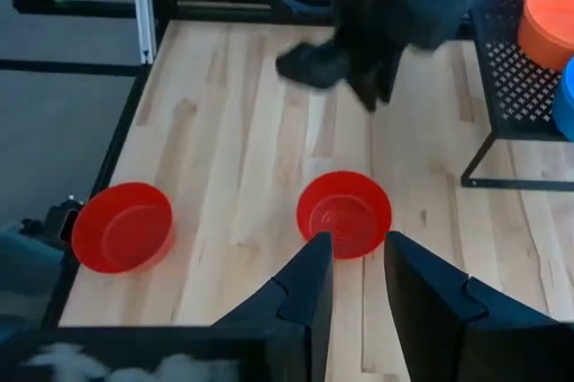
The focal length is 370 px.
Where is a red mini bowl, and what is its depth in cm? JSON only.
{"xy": [123, 234], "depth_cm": 47.9}
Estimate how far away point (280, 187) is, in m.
0.521
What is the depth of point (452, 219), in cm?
50.3
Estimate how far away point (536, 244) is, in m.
0.488
